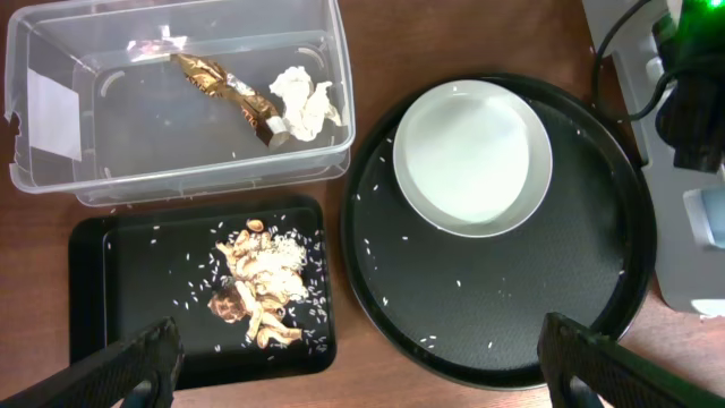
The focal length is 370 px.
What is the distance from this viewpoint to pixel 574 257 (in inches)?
17.14

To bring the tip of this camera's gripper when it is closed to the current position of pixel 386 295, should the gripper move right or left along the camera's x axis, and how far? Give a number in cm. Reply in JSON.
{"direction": "right", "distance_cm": 2.8}

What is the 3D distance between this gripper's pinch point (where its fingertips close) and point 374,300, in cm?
33.3

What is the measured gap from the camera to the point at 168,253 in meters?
0.423

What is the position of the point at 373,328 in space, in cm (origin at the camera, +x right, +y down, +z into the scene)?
(1.1, 14.0, 41.9)

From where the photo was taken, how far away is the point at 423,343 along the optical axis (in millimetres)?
415

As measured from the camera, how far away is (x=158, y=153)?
43.6 cm

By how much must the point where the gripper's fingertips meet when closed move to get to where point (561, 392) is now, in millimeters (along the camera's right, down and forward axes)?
(48, 11, -9)

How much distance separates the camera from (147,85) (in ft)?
1.470

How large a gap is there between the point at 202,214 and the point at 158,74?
18.6 centimetres

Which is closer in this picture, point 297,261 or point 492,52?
point 297,261

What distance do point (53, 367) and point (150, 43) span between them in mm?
381

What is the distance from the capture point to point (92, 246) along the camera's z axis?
1.347 feet

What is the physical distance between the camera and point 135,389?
7.8 cm

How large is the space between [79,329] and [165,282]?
90mm

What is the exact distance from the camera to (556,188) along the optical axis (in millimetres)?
446

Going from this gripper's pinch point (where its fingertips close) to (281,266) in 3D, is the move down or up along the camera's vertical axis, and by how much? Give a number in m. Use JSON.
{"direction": "down", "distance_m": 0.036}

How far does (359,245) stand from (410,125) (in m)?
0.153

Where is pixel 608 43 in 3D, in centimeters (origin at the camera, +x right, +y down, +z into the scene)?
(30.6, -20.1, 45.3)

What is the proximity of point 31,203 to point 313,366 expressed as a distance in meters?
0.380

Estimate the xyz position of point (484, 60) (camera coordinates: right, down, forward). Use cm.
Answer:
(15.6, -18.6, 47.3)

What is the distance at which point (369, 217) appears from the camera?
0.434 metres

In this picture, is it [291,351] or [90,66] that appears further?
[90,66]

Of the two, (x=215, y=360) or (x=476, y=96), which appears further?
(x=476, y=96)

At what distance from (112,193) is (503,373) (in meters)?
0.480
